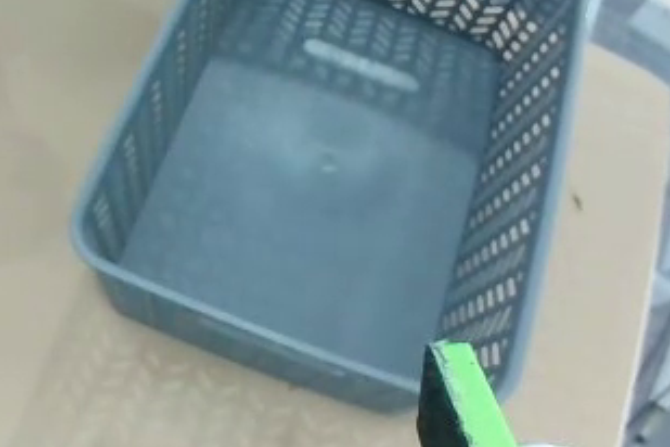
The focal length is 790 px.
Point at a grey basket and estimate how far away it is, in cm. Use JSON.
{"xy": [319, 194], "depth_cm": 50.4}
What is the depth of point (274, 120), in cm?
52.1
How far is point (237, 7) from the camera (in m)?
0.552
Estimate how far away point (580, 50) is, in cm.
42.0
